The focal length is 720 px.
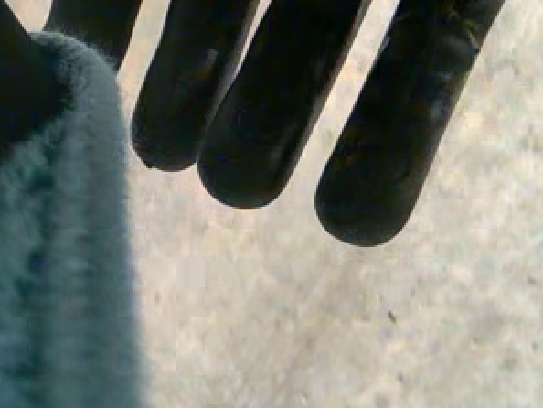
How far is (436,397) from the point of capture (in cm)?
67.7

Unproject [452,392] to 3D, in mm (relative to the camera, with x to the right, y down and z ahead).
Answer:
(158, 168, 675)

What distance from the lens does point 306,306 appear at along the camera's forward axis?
725 millimetres

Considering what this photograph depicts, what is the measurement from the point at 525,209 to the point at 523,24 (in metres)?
0.181

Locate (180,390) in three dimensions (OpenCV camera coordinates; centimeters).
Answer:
(-9.4, 19.2, 73.3)

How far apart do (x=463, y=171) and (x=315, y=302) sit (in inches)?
7.34

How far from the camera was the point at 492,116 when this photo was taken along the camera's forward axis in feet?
2.389

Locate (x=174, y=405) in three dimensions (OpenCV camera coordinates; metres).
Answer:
(-0.099, 0.206, 0.730)

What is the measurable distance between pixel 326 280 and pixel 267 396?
0.126 m

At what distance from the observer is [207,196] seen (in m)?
0.779

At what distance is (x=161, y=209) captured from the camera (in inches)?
31.01

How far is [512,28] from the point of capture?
744mm

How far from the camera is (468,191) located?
71.6 centimetres

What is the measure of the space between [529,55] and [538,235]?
0.172m

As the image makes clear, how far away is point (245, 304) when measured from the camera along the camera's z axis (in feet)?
2.425

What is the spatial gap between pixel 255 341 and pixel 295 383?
0.186ft

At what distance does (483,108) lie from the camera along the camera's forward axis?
731mm
